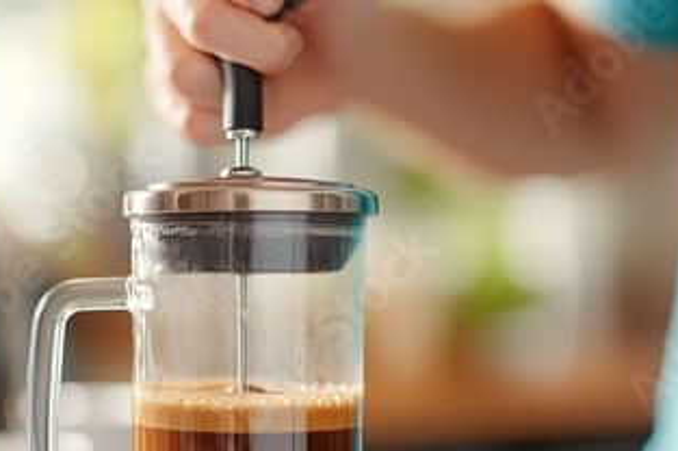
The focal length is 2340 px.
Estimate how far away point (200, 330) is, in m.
0.960
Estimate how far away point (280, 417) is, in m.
0.935
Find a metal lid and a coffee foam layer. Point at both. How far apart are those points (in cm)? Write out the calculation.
Metal lid: at (250, 196), depth ≈ 92.2 cm
Coffee foam layer: at (248, 408), depth ≈ 93.2 cm
Difference in the image plane ≈ 8.4 cm
Depth difference = 93.2 - 92.2 = 1.0 cm
Distance = √(difference in the image plane² + depth difference²) = √(8.4² + 1.0²) = 8.5 cm
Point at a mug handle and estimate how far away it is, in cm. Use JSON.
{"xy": [48, 397], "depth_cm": 98.5}
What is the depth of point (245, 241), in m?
0.934
